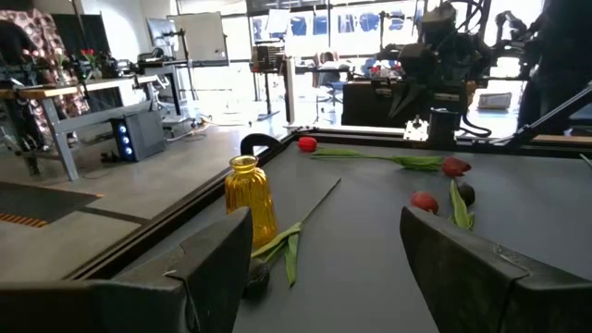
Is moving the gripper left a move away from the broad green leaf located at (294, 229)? no
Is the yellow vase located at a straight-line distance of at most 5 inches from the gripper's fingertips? no
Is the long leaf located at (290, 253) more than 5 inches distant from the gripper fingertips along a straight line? yes
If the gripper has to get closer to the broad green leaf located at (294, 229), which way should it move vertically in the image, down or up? down
